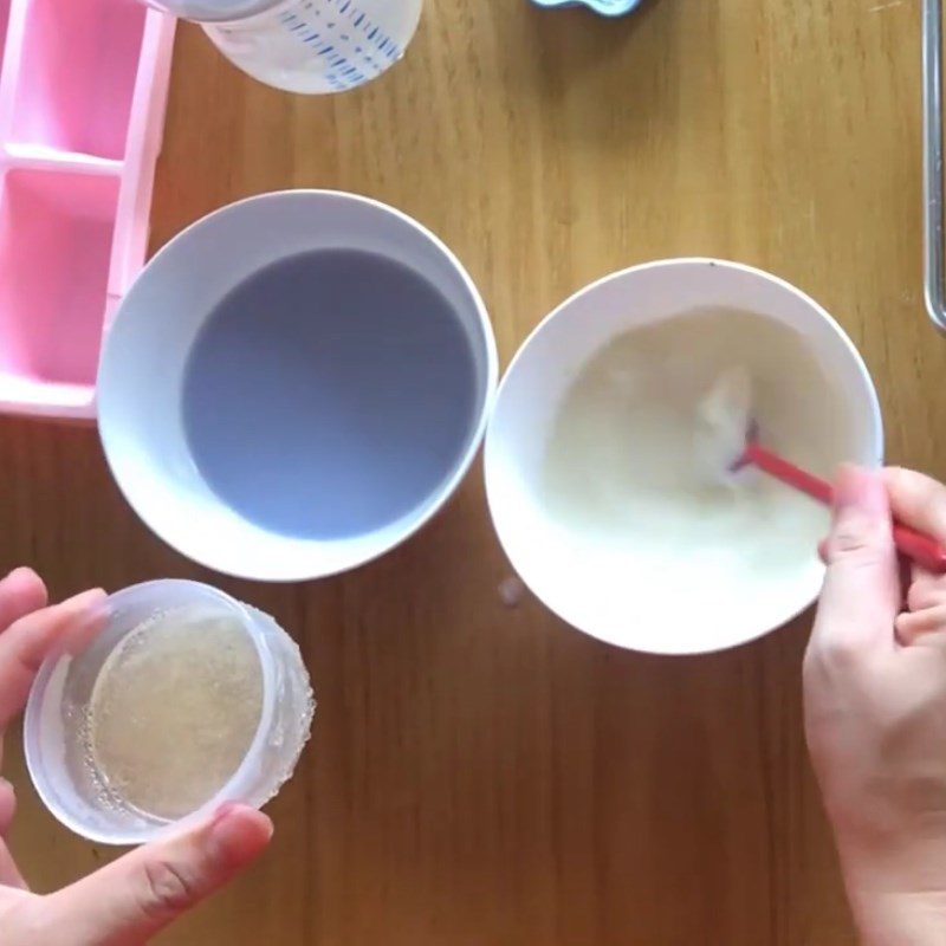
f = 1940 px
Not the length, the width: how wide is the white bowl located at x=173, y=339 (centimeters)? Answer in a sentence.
My estimate is 13.0 centimeters.

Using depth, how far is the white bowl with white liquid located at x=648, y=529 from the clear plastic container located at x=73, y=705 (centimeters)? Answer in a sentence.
The distance is about 19.4 centimeters.

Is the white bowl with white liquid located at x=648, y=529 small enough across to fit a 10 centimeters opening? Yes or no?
No

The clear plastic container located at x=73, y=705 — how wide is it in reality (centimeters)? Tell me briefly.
Just about 7.4 centimeters.

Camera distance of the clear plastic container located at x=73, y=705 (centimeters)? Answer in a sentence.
The clear plastic container located at x=73, y=705 sits about 61.1 centimeters away.

